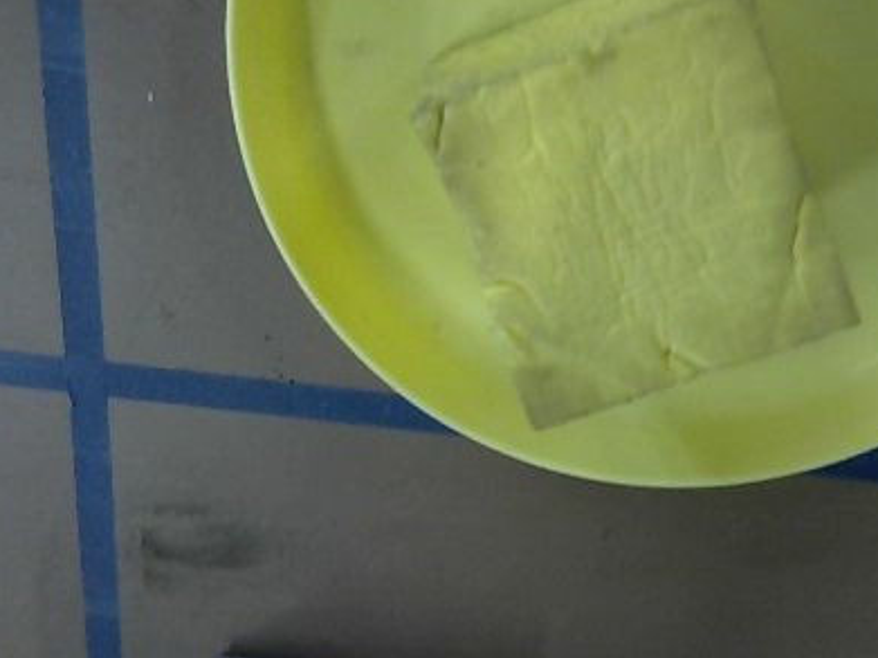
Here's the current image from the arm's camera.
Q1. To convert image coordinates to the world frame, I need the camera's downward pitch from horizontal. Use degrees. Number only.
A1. 66

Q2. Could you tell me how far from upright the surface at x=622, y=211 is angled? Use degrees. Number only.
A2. 88

